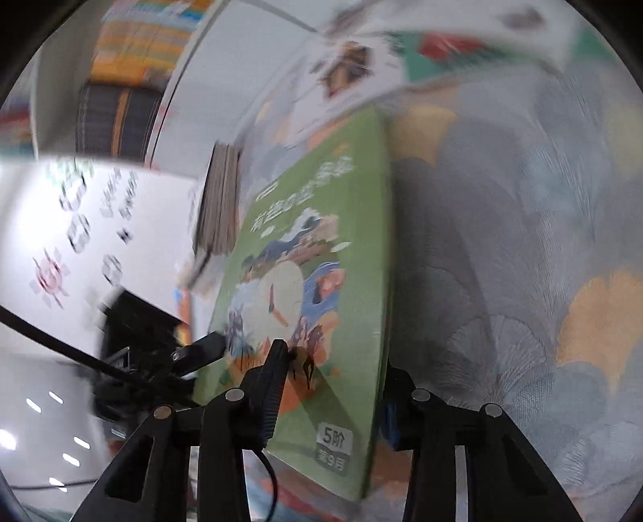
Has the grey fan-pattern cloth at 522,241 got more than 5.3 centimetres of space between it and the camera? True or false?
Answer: true
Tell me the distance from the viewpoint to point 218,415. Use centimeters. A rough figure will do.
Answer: 7
